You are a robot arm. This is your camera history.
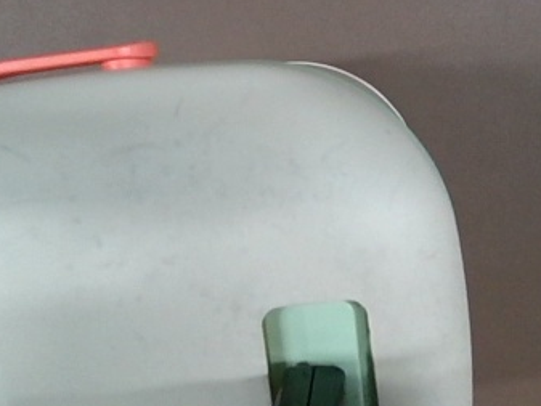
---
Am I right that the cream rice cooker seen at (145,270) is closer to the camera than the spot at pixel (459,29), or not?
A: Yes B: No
A: Yes
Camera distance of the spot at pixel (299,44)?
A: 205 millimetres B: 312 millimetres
B: 312 millimetres
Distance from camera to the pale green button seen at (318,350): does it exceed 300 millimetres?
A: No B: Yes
A: No
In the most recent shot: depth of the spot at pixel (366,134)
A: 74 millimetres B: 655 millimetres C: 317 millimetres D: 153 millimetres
D: 153 millimetres
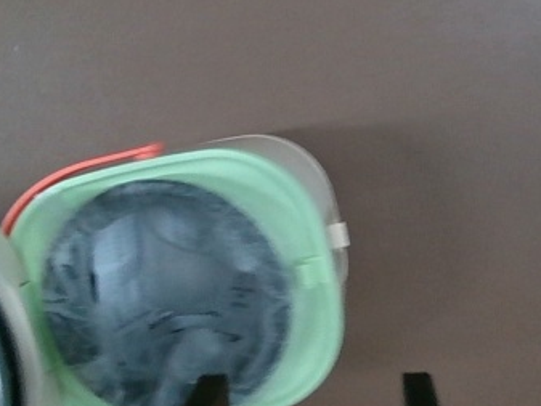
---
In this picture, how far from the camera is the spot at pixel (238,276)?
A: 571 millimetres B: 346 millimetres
B: 346 millimetres
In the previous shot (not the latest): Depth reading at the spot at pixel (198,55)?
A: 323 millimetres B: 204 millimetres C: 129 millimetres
A: 323 millimetres
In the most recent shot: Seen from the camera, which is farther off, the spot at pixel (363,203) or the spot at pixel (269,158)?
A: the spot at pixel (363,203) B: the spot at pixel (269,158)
A: the spot at pixel (363,203)
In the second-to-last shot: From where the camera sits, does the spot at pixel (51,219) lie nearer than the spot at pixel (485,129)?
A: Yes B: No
A: Yes
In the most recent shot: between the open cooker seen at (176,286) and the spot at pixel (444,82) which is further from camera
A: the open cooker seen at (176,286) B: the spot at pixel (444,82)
B: the spot at pixel (444,82)
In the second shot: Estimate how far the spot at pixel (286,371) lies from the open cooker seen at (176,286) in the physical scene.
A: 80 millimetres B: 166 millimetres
A: 80 millimetres
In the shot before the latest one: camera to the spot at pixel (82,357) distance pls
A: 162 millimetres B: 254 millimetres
A: 162 millimetres
